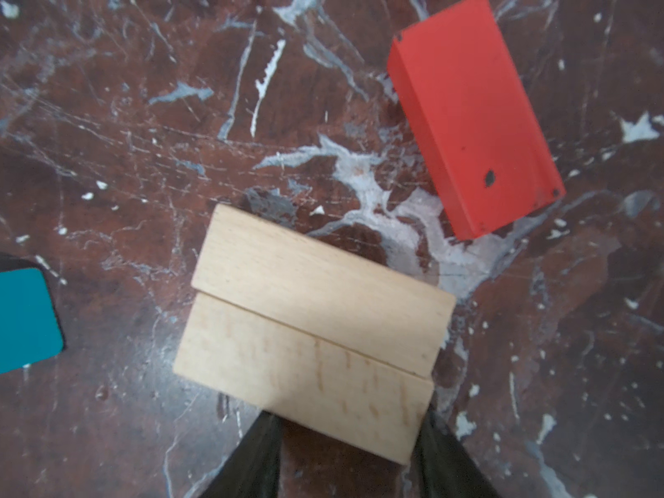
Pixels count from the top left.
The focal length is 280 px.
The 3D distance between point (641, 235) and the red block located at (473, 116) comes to 0.07 m.
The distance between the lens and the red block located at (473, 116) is 0.08 m.
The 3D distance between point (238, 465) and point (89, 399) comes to 0.07 m.
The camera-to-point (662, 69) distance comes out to 0.09 m.
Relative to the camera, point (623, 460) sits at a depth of 0.09 m.
